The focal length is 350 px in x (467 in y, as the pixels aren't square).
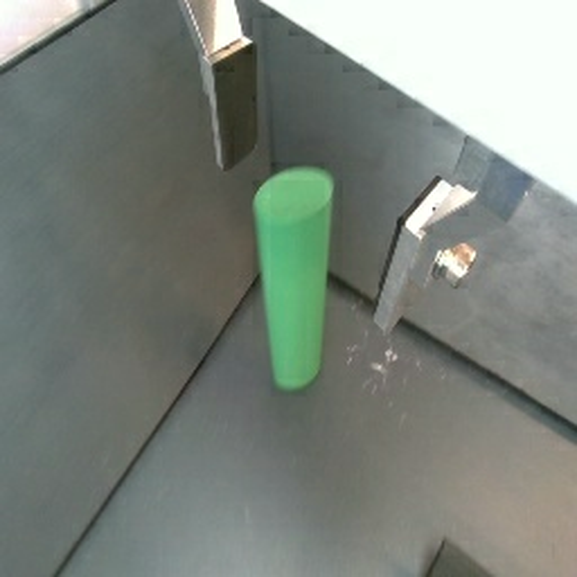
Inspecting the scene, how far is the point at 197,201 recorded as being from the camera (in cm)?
31.2

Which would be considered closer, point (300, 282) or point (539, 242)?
point (300, 282)

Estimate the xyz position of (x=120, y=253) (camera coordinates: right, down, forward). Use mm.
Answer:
(-125, -22, 272)

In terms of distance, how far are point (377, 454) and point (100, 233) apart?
0.25 meters

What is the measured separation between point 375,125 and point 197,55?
166 millimetres

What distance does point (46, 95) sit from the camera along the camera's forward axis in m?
0.25

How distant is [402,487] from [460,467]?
48mm

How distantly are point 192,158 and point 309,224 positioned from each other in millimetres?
167

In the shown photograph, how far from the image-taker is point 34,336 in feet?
0.78

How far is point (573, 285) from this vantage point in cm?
26.4

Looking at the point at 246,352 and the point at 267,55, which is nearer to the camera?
the point at 246,352

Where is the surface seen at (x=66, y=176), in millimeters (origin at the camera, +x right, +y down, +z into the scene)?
(-155, -62, 252)

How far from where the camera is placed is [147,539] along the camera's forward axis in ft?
0.83

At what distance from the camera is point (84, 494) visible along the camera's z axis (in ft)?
0.82

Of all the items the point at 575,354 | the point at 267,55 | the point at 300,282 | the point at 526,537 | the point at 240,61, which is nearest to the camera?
the point at 240,61

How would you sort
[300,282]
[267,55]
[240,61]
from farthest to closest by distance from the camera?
[267,55] > [300,282] > [240,61]

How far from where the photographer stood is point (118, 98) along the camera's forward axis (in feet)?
0.90

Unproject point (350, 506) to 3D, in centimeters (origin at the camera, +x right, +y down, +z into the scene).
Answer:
(5.1, 11.9, 25.8)

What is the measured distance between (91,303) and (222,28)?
20.1cm

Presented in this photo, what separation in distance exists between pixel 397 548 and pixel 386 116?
0.847 feet

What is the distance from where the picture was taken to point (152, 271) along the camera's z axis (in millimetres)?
286

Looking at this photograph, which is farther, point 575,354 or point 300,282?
point 575,354

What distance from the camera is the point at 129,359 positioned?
273 millimetres
